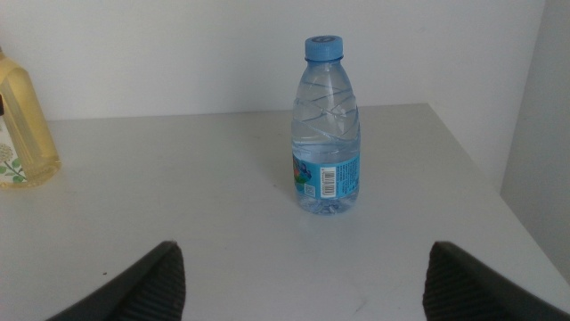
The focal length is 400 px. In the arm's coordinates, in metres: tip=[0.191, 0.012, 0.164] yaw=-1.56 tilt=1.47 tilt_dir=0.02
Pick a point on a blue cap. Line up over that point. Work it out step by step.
Blue cap: pixel (324, 50)
Going straight down, the gripper lands: below the picture
Gap right in the picture ≈ 0.025 m
Gap up in the picture ≈ 0.235 m
Picture right, in the arm's axes = (cos(yaw), sin(yaw)) = (cos(-1.56), sin(-1.56)) = (0.011, -1.000)
Picture up, in the arm's axes = (-sin(yaw), cos(yaw)) = (1.000, 0.011)
Move = gap right · picture right + gap up · picture up = 0.025 · (0.011, -1.000) + 0.235 · (1.000, 0.011) = (0.235, -0.022) m
New position = tip + move = (0.191, 0.012) + (0.235, -0.022) = (0.426, -0.010) m
Length of the move = √(0.235² + (-0.022)²) = 0.236 m
Already lined up (within 0.02 m)? 0.236 ≥ 0.02, so no
